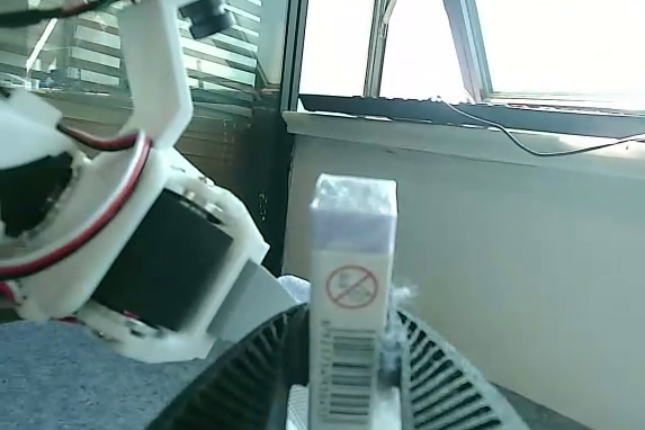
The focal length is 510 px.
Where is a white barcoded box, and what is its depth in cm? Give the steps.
Position in the image: (354, 211)
Edge pixels: (311, 305), (387, 306)
Size in pixels = sqrt((387 - 311)^2 + (306 - 305)^2) = 76 px
True size ≈ 1.6 cm
Distance = focal length * true size / size in pixels = 510 * 1.6 / 76 = 10.7 cm
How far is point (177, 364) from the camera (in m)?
0.51
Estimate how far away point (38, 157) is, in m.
0.14
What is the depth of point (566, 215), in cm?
48.8
